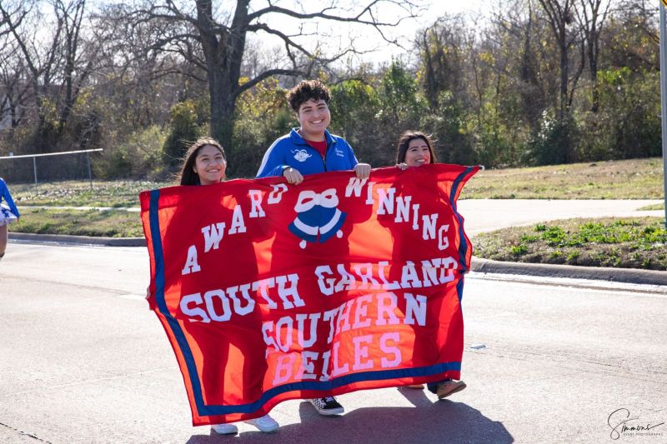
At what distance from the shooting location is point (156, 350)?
7301 millimetres

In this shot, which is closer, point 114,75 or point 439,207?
point 439,207

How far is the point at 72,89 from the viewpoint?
52750 mm

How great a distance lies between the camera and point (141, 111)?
43469mm

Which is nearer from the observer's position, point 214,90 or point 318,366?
point 318,366

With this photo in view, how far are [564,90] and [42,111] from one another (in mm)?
29504

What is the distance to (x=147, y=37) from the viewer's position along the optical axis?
32094 mm

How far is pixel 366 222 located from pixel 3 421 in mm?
2552

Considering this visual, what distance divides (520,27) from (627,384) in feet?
128

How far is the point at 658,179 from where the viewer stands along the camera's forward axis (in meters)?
21.1

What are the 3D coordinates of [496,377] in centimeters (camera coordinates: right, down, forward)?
(111, 106, 601)

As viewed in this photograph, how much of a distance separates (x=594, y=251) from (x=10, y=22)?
50.8m

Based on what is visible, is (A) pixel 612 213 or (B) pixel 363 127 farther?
(B) pixel 363 127

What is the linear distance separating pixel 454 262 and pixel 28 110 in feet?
178

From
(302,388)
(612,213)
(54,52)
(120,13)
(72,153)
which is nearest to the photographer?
(302,388)

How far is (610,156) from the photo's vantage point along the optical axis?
31500 mm

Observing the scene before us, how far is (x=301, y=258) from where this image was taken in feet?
17.6

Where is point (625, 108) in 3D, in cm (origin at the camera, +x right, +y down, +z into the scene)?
(1047, -406, 3175)

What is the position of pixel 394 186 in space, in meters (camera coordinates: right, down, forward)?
(0.39, -0.23, 5.68)

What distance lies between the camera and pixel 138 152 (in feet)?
132

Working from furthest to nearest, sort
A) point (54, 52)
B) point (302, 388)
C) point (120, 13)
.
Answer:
1. point (54, 52)
2. point (120, 13)
3. point (302, 388)

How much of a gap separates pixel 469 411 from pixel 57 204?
81.6ft

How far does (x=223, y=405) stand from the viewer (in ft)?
16.2
